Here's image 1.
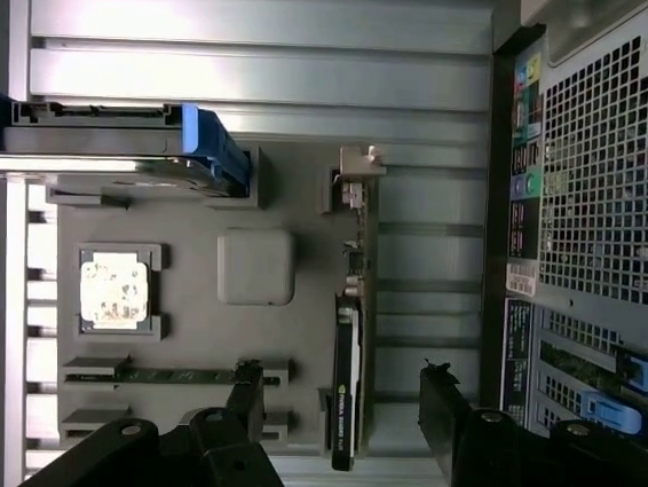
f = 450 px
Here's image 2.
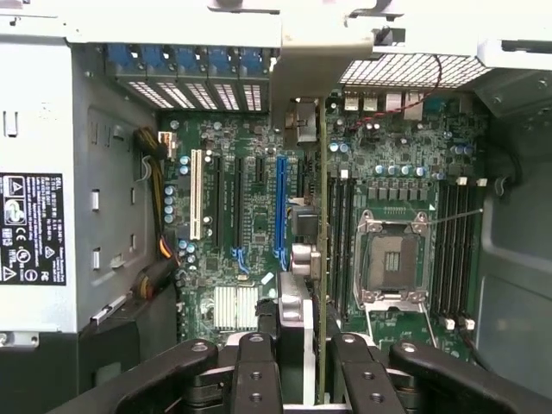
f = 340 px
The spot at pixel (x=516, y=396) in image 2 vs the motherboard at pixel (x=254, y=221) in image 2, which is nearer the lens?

The spot at pixel (x=516, y=396) in image 2

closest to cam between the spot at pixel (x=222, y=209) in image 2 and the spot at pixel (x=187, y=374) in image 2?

The spot at pixel (x=187, y=374) in image 2

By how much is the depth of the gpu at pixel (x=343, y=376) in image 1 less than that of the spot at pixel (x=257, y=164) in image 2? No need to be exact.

0.09 m

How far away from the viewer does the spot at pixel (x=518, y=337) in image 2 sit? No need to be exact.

0.29 m

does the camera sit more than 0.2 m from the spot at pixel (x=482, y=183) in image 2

Yep

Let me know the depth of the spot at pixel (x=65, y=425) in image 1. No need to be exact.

0.28 m

